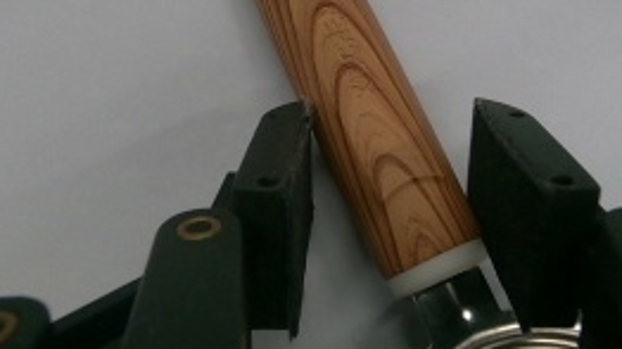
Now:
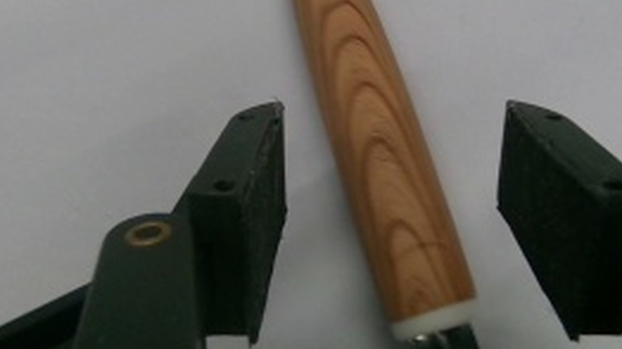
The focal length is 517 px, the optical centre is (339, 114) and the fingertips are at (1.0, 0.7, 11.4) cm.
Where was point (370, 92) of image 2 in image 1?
[332, 13]
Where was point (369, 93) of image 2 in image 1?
[331, 14]
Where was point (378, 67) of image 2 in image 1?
out of view
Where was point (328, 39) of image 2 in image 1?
out of view
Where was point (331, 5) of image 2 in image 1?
out of view
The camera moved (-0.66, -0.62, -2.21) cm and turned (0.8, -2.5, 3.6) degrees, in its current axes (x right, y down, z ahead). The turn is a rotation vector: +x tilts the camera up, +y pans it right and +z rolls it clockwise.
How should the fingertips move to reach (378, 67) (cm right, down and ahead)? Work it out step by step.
In image 1: out of view, so can't triangulate
Depth by eye ≈ 12.8 cm
Right of the camera = (x - centre x) × depth / focal length = (378 - 339) × 12.8 / 517 = 1.0 cm
Down from the camera = (y - centre y) × depth / focal length = (67 - 114) × 12.8 / 517 = -1.2 cm
From the fingertips = (right, down, depth) - fingertips = (1.0, -1.2, 12.8) - (1.0, 0.7, 11.4) = (0.0, -1.9, 1.4) cm
Would the fingertips close on that exact spot? no
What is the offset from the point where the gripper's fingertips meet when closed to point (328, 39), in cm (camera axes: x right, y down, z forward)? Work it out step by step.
In image 1: out of view, so can't triangulate
Depth by eye ≈ 13.4 cm
Right of the camera = (x - centre x) × depth / focal length = (328 - 339) × 13.4 / 517 = -0.3 cm
Down from the camera = (y - centre y) × depth / focal length = (39 - 114) × 13.4 / 517 = -1.9 cm
From the fingertips = (right, down, depth) - fingertips = (-0.3, -1.9, 13.4) - (1.0, 0.7, 11.4) = (-1.3, -2.6, 2.0) cm
Would the fingertips close on that exact spot? no
